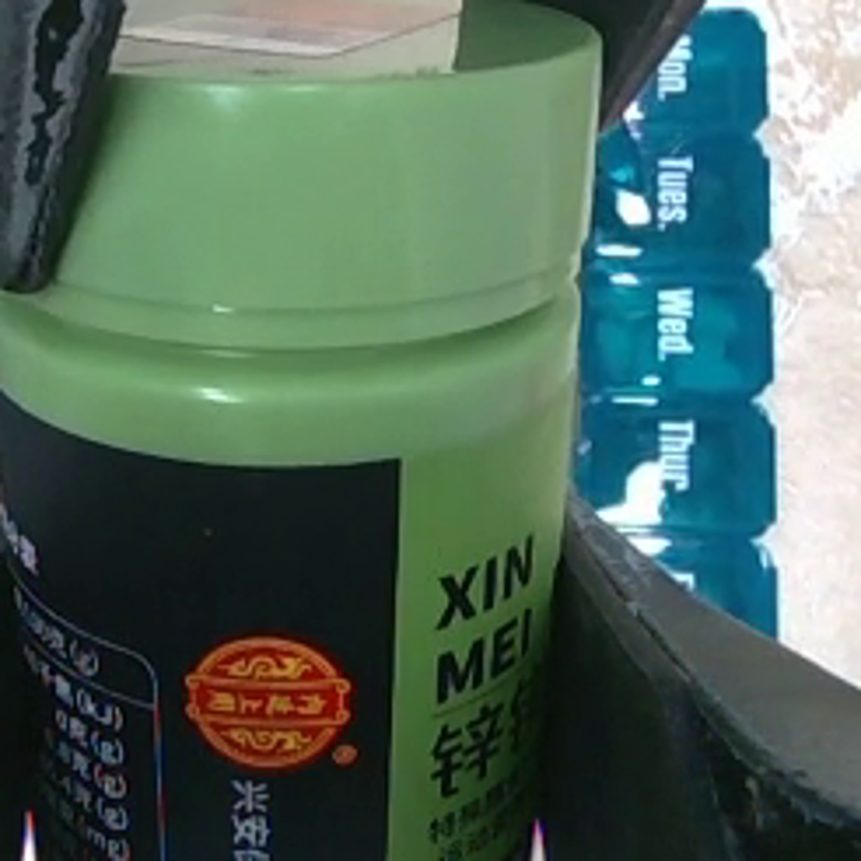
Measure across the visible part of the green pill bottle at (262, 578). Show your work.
Physical span: about 4.4 cm
Endpoints: (11, 560), (552, 599)
Apparent span = sqrt((552 - 11)^2 + (599 - 560)^2) = 542 px
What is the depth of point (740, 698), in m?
0.088
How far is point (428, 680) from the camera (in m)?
0.105
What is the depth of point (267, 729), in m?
0.103
